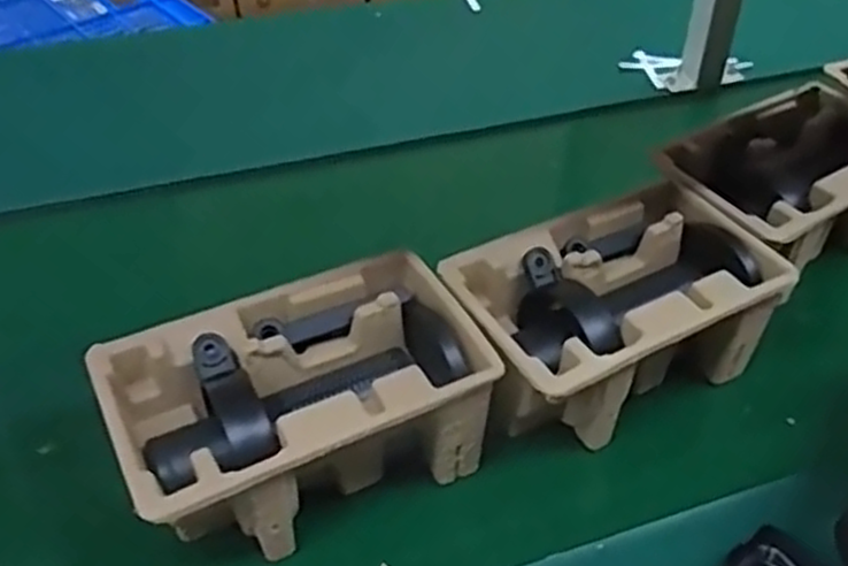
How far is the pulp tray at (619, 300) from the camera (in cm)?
62.9
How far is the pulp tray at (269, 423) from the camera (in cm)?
55.6
